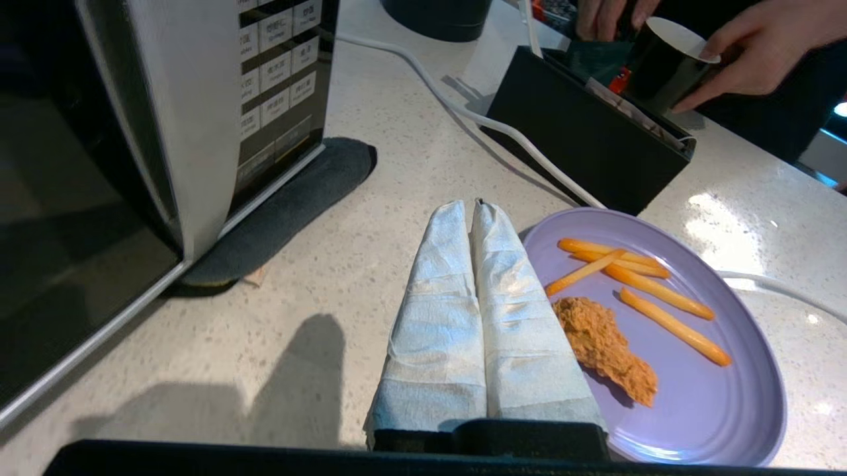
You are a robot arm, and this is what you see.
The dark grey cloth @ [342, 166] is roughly 3 cm across.
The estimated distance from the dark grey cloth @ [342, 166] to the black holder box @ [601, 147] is 22 cm.
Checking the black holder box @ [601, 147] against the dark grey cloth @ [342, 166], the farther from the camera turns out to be the black holder box.
